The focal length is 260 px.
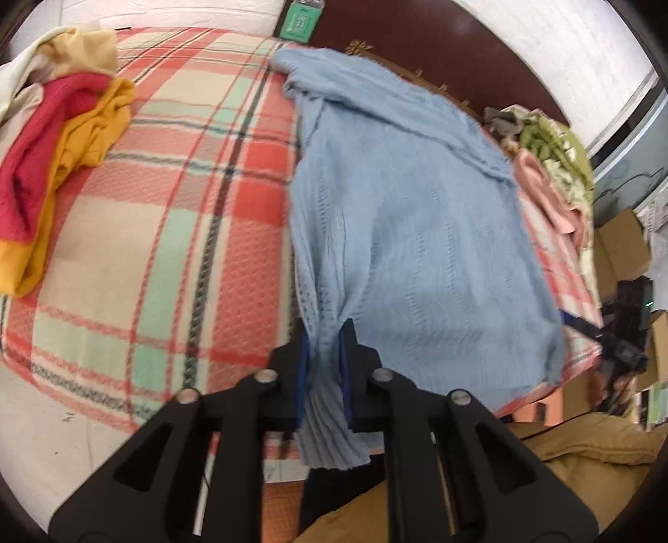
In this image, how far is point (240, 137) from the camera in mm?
186

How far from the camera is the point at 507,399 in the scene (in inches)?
6.72

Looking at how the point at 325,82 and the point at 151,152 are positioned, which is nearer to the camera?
the point at 151,152

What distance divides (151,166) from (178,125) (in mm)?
53

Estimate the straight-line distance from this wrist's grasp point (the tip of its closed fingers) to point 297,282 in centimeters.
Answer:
3.1

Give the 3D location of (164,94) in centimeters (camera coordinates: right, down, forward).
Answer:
(-16.4, -17.4, 18.1)

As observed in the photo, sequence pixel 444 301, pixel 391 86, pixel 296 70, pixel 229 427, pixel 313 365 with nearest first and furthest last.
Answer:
pixel 229 427
pixel 313 365
pixel 444 301
pixel 296 70
pixel 391 86

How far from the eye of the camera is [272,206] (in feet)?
0.55

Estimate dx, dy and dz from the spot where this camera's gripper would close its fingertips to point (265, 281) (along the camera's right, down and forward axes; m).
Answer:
(-0.034, -0.026, 0.013)

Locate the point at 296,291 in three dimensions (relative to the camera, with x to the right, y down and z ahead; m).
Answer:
(-0.017, 0.015, 0.147)

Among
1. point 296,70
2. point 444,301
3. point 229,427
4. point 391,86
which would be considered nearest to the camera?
point 229,427

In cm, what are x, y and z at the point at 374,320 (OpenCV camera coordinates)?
(2.9, 3.3, 14.9)

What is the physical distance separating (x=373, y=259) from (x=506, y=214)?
0.945 ft

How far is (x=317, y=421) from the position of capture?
0.11 metres

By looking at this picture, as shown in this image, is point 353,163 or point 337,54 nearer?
point 353,163

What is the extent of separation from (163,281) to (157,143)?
0.12 meters

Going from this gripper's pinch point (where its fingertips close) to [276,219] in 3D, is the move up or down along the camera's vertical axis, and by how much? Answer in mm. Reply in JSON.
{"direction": "up", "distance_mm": 65}

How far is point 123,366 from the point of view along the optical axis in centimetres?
9.2

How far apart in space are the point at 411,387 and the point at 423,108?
0.41m

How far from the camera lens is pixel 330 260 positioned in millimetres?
150

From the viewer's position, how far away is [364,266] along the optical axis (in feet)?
0.52

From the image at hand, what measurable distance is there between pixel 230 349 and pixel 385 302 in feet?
0.32

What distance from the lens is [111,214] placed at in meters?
0.12

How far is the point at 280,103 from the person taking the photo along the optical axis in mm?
229

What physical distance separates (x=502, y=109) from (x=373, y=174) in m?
0.58

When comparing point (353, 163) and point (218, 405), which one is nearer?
point (218, 405)

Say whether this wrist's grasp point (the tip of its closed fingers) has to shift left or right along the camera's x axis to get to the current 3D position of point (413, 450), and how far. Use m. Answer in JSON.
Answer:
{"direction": "right", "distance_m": 0.022}
